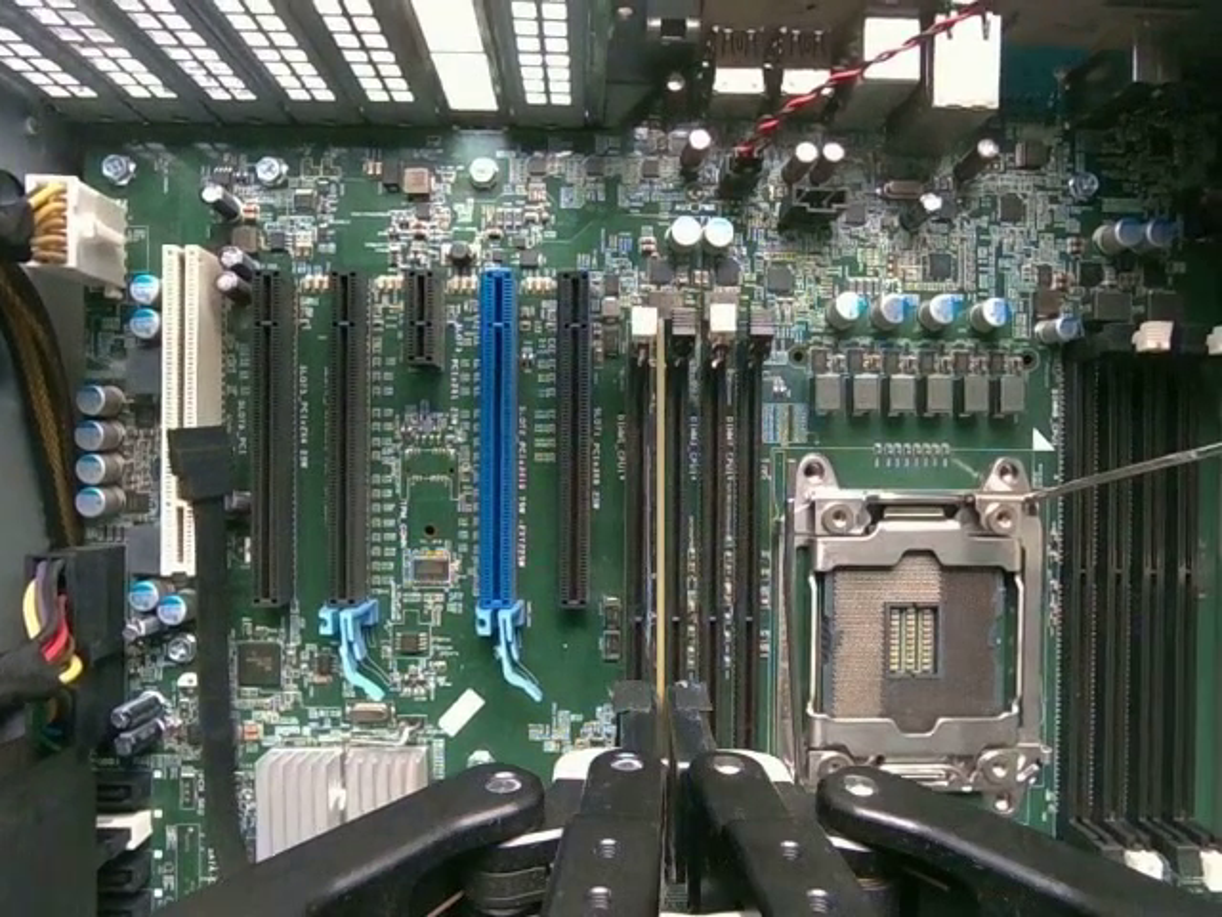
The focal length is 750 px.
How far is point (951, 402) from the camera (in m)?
0.207
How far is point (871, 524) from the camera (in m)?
0.210
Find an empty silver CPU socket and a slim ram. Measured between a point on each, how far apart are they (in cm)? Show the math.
Empty silver CPU socket: pixel (917, 640), depth ≈ 21.1 cm
Slim ram: pixel (663, 514), depth ≈ 20.0 cm
Difference across the image ≈ 8.1 cm
Depth difference = 21.1 - 20.0 = 1.1 cm
Straight-line distance = √(difference across the image² + depth difference²) = √(8.1² + 1.1²) = 8.2 cm
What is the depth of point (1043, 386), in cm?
21.4
